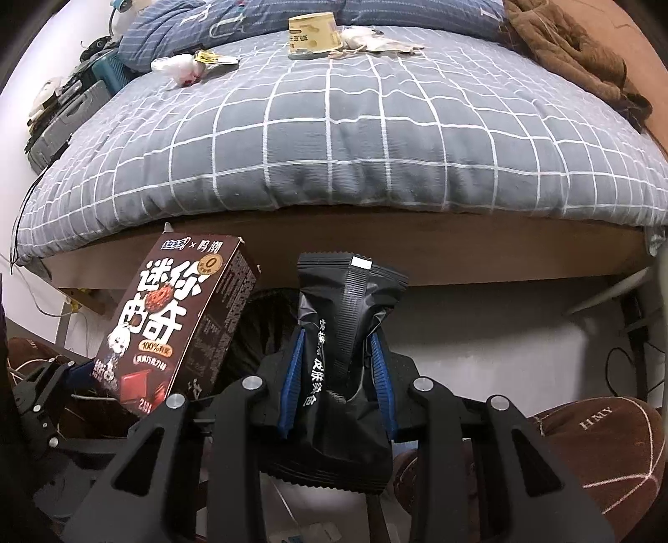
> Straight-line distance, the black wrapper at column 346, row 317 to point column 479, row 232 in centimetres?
22.8
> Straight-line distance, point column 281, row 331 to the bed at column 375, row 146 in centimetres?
38.7
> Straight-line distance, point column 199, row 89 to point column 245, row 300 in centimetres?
33.3
